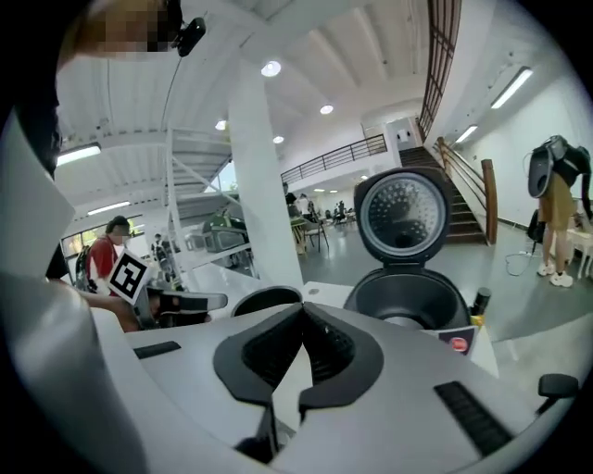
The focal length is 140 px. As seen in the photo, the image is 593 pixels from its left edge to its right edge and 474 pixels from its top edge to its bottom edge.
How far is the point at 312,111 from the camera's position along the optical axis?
15.780 feet

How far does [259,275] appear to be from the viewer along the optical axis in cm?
103.0

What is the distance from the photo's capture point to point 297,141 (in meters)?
6.054

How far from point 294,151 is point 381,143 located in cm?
405.4

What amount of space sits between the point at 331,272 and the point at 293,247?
1314 millimetres

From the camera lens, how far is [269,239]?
2.945ft

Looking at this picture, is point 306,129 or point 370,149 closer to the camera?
point 370,149

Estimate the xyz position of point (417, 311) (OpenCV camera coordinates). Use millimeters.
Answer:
(327, 218, 306)

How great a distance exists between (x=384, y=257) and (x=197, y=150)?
1403 mm

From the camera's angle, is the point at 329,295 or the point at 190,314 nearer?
the point at 190,314

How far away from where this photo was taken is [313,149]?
5963mm

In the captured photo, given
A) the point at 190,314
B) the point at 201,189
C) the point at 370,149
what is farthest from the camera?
the point at 370,149

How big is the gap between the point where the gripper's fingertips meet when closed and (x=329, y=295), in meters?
0.603

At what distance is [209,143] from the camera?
32.90 inches

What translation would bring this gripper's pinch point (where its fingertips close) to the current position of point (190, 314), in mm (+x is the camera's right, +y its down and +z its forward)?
(-170, 70, 59)

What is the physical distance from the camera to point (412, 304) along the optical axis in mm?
318

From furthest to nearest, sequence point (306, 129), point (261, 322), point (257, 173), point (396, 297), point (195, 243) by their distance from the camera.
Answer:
point (306, 129) > point (195, 243) > point (257, 173) > point (396, 297) > point (261, 322)

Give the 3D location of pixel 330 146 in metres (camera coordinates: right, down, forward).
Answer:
(1.188, -3.994, 5.577)

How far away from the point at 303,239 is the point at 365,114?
5851mm

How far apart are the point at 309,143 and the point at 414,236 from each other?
7089 mm

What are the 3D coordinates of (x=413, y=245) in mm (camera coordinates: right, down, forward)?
(318, 29, 343)

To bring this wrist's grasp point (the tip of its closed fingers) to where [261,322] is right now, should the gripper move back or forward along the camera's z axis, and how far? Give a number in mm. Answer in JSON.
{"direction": "back", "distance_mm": 33}

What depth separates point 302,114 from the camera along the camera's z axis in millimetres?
4920

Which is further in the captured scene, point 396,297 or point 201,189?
point 201,189

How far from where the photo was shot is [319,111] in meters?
4.867

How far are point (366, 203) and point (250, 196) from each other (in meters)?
0.748

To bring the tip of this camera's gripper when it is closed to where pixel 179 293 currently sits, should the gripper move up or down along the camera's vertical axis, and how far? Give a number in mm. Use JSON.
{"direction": "down", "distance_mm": 34}
